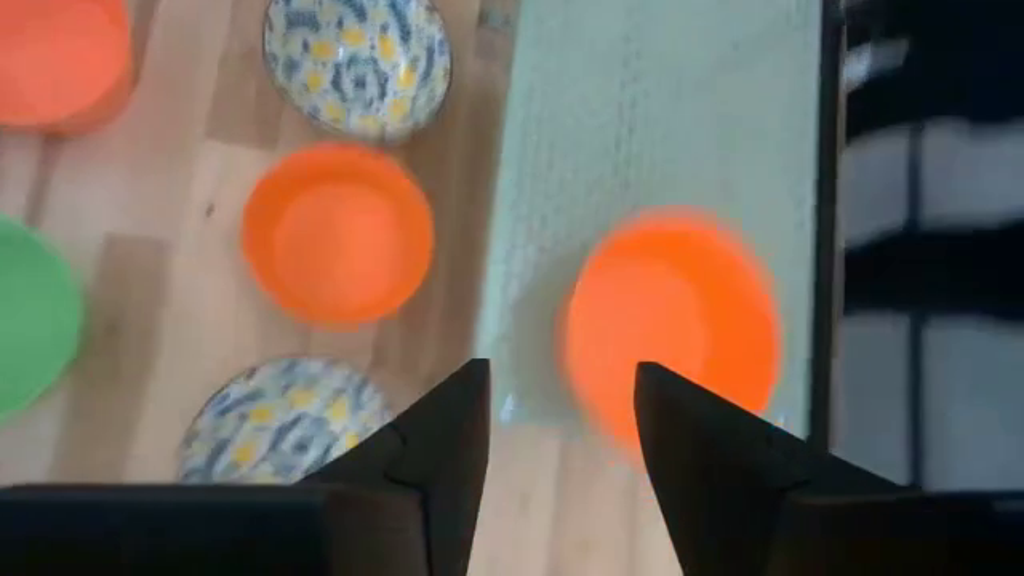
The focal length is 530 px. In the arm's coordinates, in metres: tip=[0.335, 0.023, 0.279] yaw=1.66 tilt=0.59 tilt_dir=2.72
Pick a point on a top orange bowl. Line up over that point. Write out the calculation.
Top orange bowl: at (340, 221)
Spot straight below the gripper: (402, 375)
Gap right in the picture ≈ -0.049 m
Gap up in the picture ≈ 0.109 m
Picture right, in the arm's axes = (cos(yaw), sin(yaw)) = (cos(1.66), sin(1.66)) = (-0.089, 0.996)
Picture up, in the arm's axes = (-sin(yaw), cos(yaw)) = (-0.996, -0.089)
Move = gap right * picture right + gap up * picture up = -0.049 * (-0.089, 0.996) + 0.109 * (-0.996, -0.089) = (-0.104, -0.059) m
New position = tip + move = (0.335, 0.023) + (-0.104, -0.059) = (0.231, -0.036) m
Length of the move = sqrt((-0.104)^2 + (-0.059)^2) = 0.120 m
Lined up to begin with (within 0.02 m)? 0.120 >= 0.02, so no
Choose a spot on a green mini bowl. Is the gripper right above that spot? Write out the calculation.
Green mini bowl: at (40, 293)
Spot straight below the gripper: (402, 375)
Gap right in the picture ≈ -0.217 m
Gap up in the picture ≈ 0.047 m
Picture right, in the arm's axes = (cos(yaw), sin(yaw)) = (cos(1.66), sin(1.66)) = (-0.089, 0.996)
Picture up, in the arm's axes = (-sin(yaw), cos(yaw)) = (-0.996, -0.089)
Move = gap right * picture right + gap up * picture up = -0.217 * (-0.089, 0.996) + 0.047 * (-0.996, -0.089) = (-0.027, -0.220) m
New position = tip + move = (0.335, 0.023) + (-0.027, -0.220) = (0.308, -0.197) m
Length of the move = sqrt((-0.027)^2 + (-0.220)^2) = 0.222 m
Lined up (within 0.02 m)? 0.222 >= 0.02, so no
